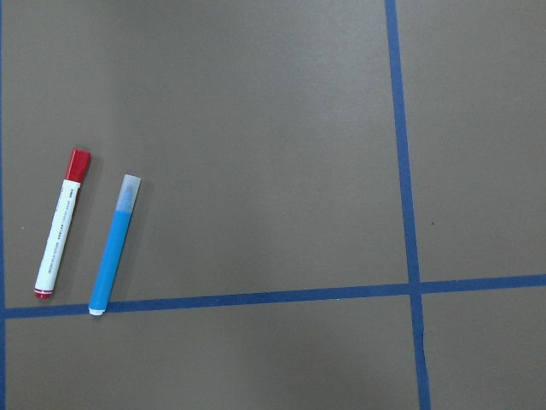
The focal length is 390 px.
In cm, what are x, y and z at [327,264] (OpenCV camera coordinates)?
(5.0, 5.6, 36.3)

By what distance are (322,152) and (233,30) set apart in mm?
150

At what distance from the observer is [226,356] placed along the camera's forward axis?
1.190ft

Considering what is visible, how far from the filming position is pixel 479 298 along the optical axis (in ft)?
1.152

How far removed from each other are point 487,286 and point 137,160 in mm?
345

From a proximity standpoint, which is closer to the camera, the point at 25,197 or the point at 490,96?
the point at 490,96

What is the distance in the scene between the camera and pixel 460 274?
0.354 meters

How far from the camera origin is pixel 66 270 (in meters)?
0.380

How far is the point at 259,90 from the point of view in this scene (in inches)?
14.99

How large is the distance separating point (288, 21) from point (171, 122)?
151 mm

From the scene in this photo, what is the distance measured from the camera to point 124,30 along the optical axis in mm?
396

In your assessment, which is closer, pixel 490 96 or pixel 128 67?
pixel 490 96

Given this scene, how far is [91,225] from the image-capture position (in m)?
0.382

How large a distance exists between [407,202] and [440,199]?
1.18 inches

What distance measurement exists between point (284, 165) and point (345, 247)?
0.095 meters

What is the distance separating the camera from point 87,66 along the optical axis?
39.5cm

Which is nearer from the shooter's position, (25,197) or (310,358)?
(310,358)

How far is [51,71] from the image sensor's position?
398 mm

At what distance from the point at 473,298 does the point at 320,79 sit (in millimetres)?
245

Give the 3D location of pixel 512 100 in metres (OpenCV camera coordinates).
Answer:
(0.221, -0.095, 0.362)

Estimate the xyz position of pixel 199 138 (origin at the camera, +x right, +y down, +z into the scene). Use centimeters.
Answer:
(-7.2, -6.3, 38.1)
